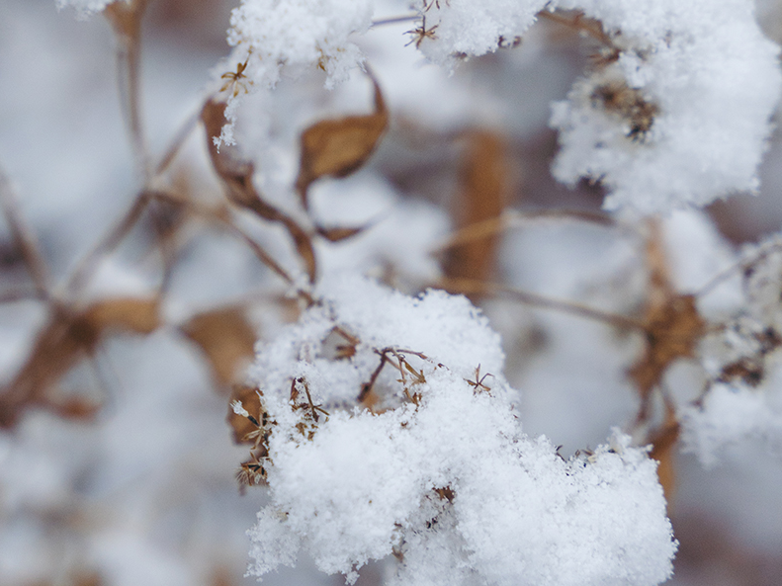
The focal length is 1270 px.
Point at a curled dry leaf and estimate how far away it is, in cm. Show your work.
Location: (245, 184)
Endpoints: (202, 113), (314, 275)
Apparent size = √((314 − 202)² + (275 − 113)²) = 197 px
Real size ≈ 1.9 cm
Distance from the camera = focal length × real size / apparent size = 1270 × 1.9 / 197 = 12.2 cm
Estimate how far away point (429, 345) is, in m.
0.112
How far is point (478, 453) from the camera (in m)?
0.106
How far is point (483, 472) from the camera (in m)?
0.105
